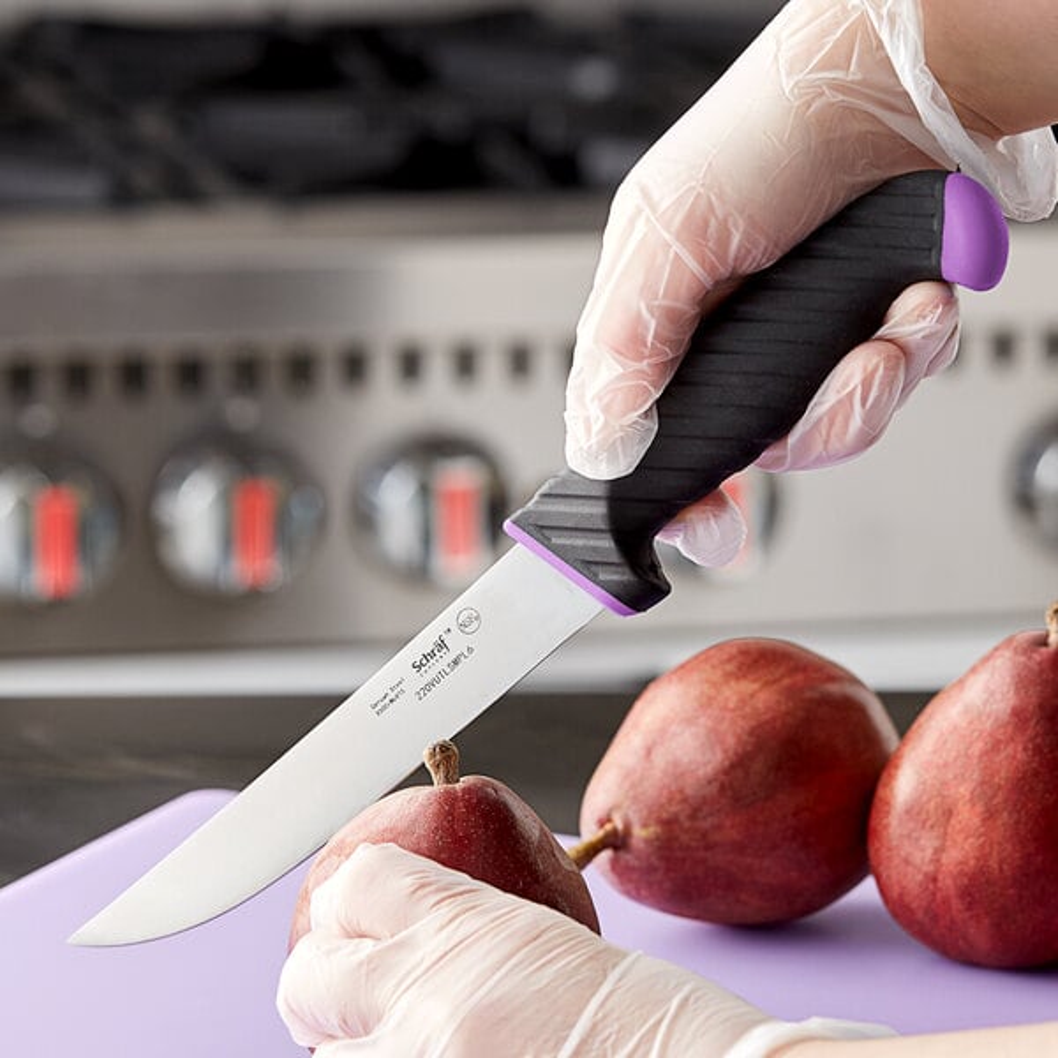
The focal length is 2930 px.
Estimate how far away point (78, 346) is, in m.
1.291
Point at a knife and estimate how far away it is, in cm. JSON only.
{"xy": [579, 545], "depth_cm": 69.7}
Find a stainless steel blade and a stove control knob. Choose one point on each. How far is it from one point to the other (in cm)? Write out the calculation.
Stainless steel blade: pixel (357, 748), depth ≈ 69.9 cm
Stove control knob: pixel (233, 519), depth ≈ 130.1 cm
Difference in the image plane ≈ 10.7 cm
Depth difference = 130.1 − 69.9 = 60.2 cm
Distance = √(difference in the image plane² + depth difference²) = √(10.7² + 60.2²) = 61.1 cm
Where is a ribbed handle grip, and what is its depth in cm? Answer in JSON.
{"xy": [760, 372], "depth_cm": 68.7}
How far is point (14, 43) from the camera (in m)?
1.421
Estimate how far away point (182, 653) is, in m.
1.311
